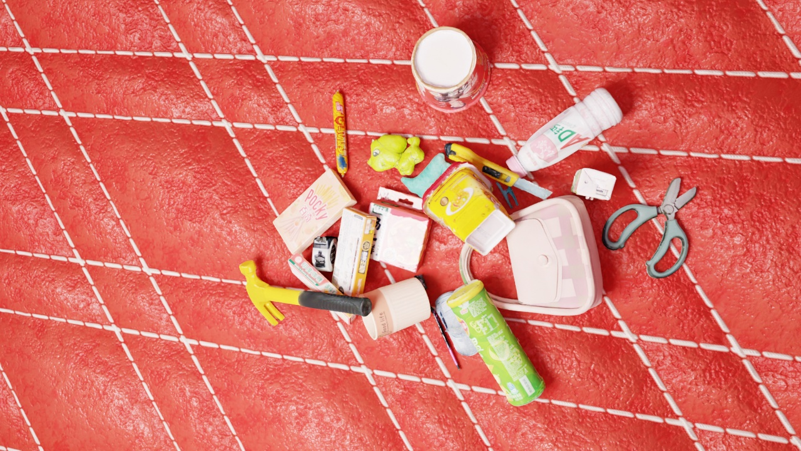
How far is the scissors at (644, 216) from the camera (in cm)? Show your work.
Edge pixels: (673, 180), (673, 273)
Real span parallel to the image plane ≈ 15.5 cm
Apparent span = 273 - 180 = 93 px
Focal length ≈ 570 px
Depth = focal length · real span / apparent span = 570 · 15.5 / 93 = 95.0 cm
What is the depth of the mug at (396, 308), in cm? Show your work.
Edge pixels: (362, 320), (428, 296)
Real span parallel to the image plane ≈ 12.5 cm
Apparent span = √((428 - 362)² + (320 - 296)²) = 70 px
Depth = focal length · real span / apparent span = 570 · 12.5 / 70 = 101.8 cm
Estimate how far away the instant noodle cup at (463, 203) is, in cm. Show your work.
Edge pixels: (438, 177), (501, 240)
Real span parallel to the image plane ≈ 14.8 cm
Apparent span = √((501 - 438)² + (240 - 177)²) = 89 px
Depth = focal length · real span / apparent span = 570 · 14.8 / 89 = 94.8 cm
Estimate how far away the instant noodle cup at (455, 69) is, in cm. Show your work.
Edge pixels: (450, 26), (450, 112)
Real span parallel to the image plane ≈ 14.7 cm
Apparent span = 112 - 26 = 86 px
Depth = focal length · real span / apparent span = 570 · 14.7 / 86 = 97.4 cm
